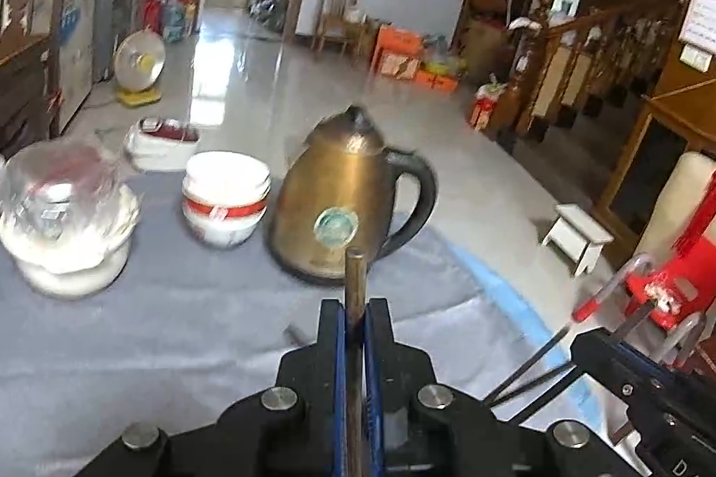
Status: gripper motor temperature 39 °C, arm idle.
Does the bronze kettle at x=341, y=202 measure less than 10 cm from side to side? Format: JSON -> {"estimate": false}
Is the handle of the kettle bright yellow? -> No, the kettle's handle is black.
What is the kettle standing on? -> The kettle is standing on a table covered with a grey cloth.
How do the wrapped white bowl at x=67, y=220 and the bronze kettle at x=341, y=202 compare, which is closer to the camera? Format: JSON -> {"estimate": "wrapped white bowl"}
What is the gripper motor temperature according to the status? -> 39 °C
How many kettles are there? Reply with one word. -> One
